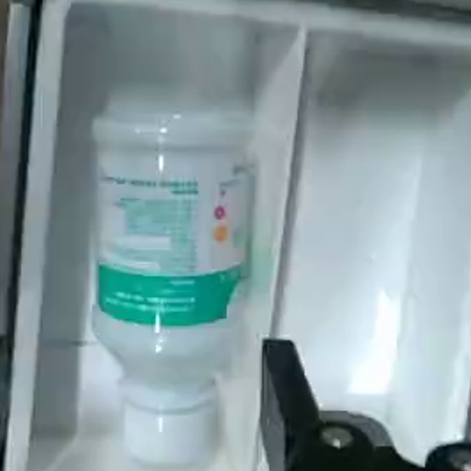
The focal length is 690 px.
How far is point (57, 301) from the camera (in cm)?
21.5
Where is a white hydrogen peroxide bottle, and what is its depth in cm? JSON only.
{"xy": [172, 130], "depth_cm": 18.0}
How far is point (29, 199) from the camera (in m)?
0.179
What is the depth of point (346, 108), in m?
0.230
